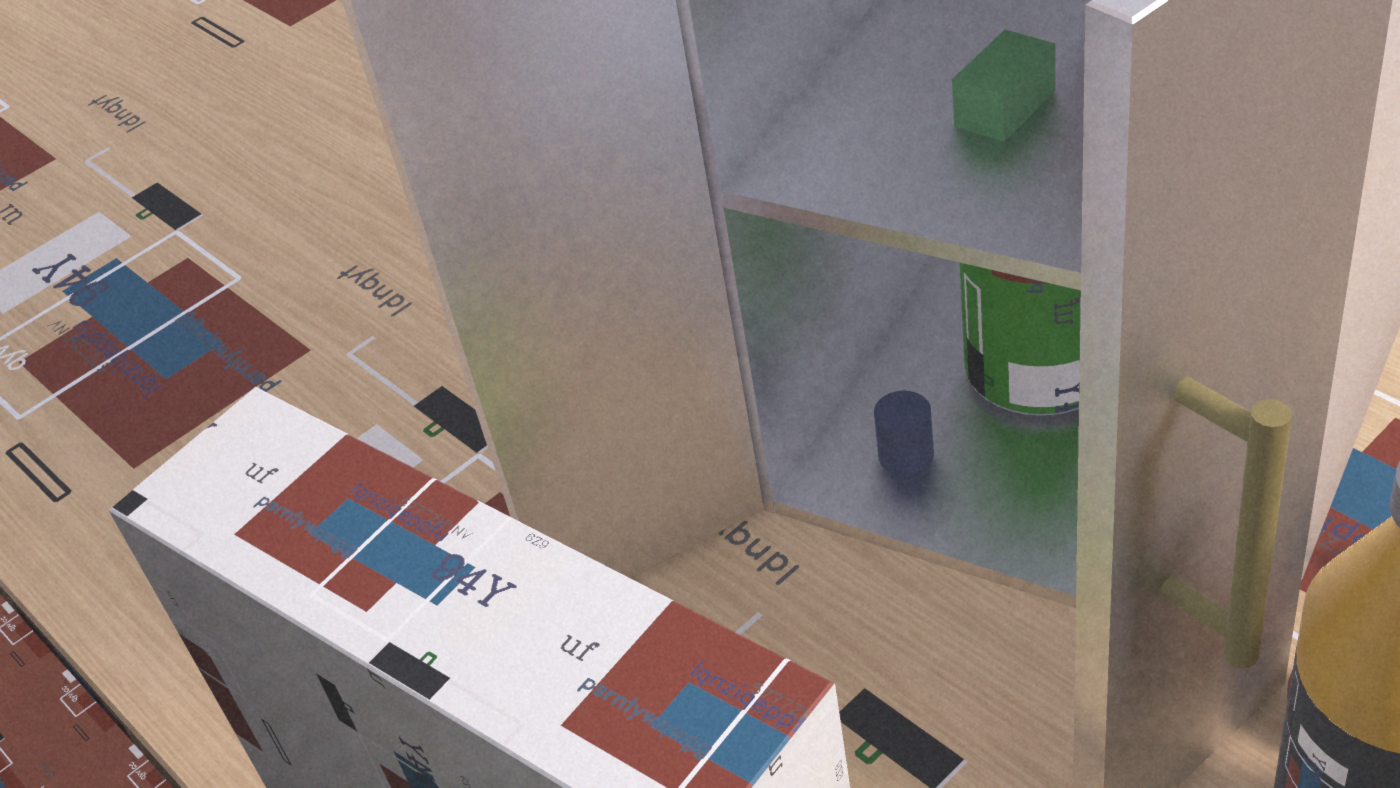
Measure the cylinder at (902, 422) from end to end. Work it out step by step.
Physical span: about 3.9 cm
Opposite edges: (901, 391), (906, 474)
Span in the image = sqrt((906 - 901)^2 + (474 - 391)^2) = 83 px
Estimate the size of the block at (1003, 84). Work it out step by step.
Physical span: about 4.7 cm
Opposite edges: (961, 127), (1047, 41)
Span in the image = sqrt((1047 - 961)^2 + (127 - 41)^2) = 122 px
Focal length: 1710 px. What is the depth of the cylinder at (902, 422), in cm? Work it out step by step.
Depth = focal length * physical span / span in the image = 1710 * 3.9 / 83 = 80.3 cm
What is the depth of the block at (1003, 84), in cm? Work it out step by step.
Depth = focal length * physical span / span in the image = 1710 * 4.7 / 122 = 65.9 cm
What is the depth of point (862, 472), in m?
0.800
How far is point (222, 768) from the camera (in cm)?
74.0
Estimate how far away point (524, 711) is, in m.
0.397
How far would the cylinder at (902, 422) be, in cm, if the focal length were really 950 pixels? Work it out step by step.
Depth = focal length * physical span / span in the image = 950 * 3.9 / 83 = 44.6 cm
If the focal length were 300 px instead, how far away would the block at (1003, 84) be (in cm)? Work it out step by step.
Depth = focal length * physical span / span in the image = 300 * 4.7 / 122 = 11.6 cm
